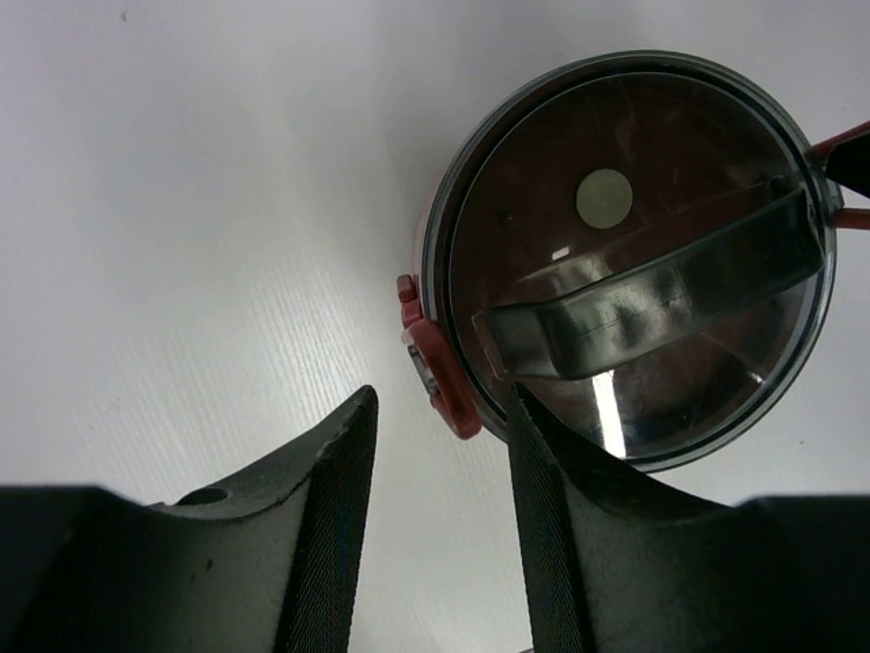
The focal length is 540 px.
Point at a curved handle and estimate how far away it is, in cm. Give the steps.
Location: (654, 291)
Edges: (490, 361), (815, 237)
Apparent size = sqrt((815 - 490)^2 + (361 - 237)^2) = 348 px
Real size: about 10.0 cm
Depth = focal length * real size / apparent size = 540 * 10.0 / 348 = 15.5 cm
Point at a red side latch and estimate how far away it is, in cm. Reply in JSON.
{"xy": [441, 366], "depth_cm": 16.6}
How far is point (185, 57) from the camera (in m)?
0.313
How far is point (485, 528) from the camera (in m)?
0.384
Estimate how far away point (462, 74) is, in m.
0.329
